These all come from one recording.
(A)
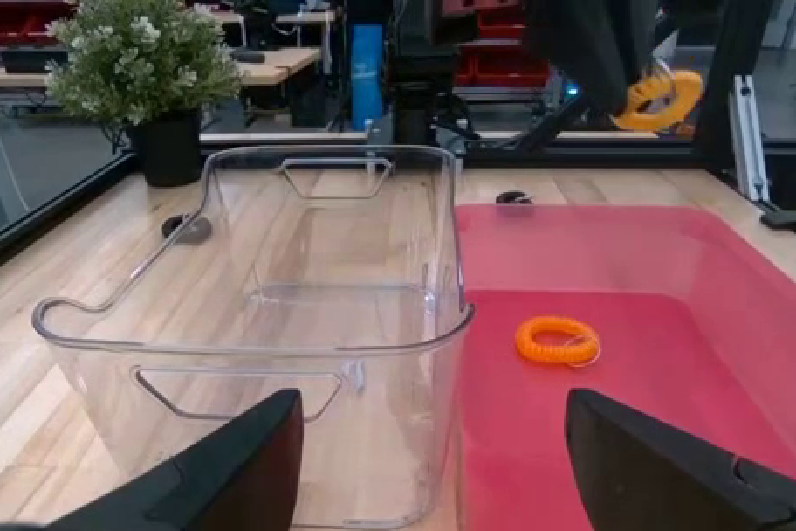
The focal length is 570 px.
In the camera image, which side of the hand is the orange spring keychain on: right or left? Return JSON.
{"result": "right"}

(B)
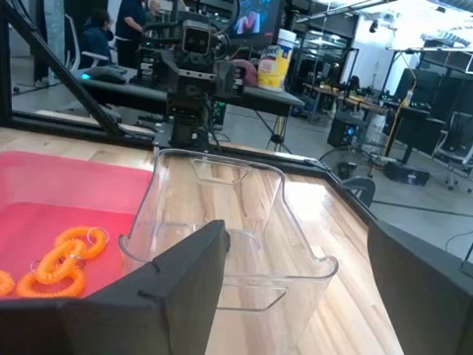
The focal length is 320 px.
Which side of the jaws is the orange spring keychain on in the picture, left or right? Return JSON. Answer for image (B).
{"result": "left"}

